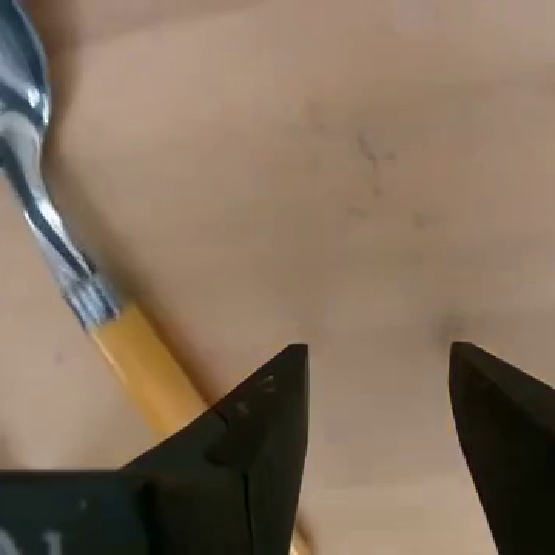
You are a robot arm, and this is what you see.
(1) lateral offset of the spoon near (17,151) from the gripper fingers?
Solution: 7.1 cm left.
